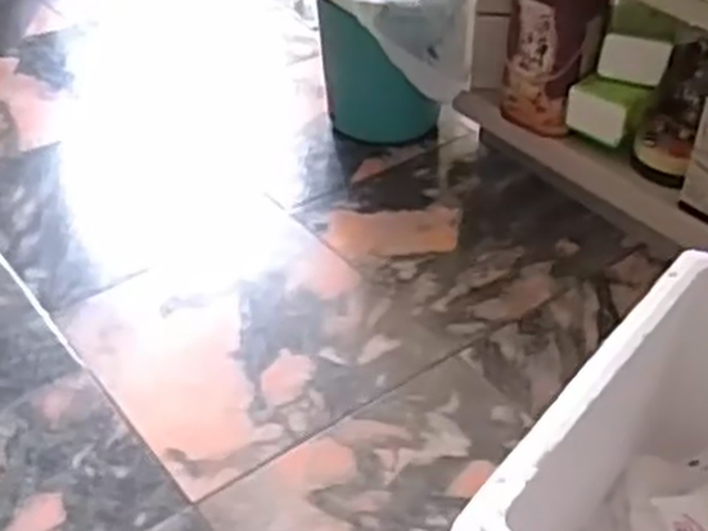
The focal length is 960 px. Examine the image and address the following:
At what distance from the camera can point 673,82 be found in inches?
53.70

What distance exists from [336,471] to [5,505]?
36.7 cm

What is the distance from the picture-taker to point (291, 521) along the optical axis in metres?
1.053

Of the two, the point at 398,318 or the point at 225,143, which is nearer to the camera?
the point at 398,318

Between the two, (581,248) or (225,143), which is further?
(225,143)

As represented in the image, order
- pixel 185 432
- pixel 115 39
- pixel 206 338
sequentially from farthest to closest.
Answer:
pixel 115 39, pixel 206 338, pixel 185 432

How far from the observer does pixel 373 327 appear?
4.198 ft

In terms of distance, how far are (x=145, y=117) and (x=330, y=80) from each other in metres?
0.775

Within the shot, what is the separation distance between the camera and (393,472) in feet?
3.617

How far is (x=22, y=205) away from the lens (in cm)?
149.1

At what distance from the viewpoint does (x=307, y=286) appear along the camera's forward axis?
134.9 centimetres

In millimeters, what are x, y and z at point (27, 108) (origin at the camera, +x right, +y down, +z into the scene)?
(-559, -269, 1670)

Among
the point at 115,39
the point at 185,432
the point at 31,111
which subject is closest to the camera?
the point at 185,432

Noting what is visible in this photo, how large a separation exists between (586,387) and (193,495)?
1.621ft

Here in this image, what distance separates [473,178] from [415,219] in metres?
0.159

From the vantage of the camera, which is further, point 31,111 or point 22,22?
point 22,22

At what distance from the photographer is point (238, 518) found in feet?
3.476

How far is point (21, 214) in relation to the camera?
4.827 ft

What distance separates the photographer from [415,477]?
109.8cm

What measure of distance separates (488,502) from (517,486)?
0.025 meters

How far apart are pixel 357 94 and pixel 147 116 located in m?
0.821

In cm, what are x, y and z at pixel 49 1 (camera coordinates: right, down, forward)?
(-64.3, -55.7, 205.8)

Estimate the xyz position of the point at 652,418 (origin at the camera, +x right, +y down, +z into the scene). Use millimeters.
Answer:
(310, 159, 984)
